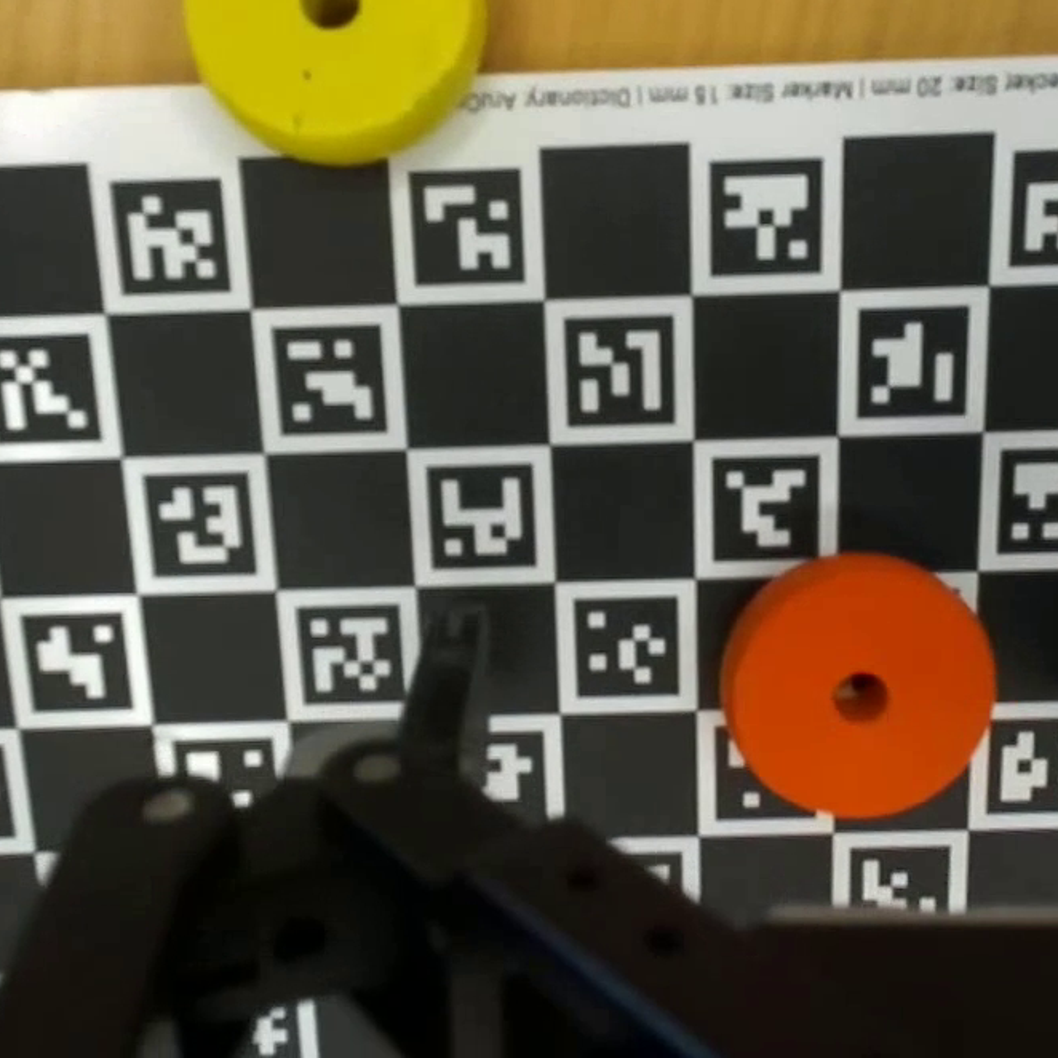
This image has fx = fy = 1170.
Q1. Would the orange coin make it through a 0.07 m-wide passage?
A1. Yes.

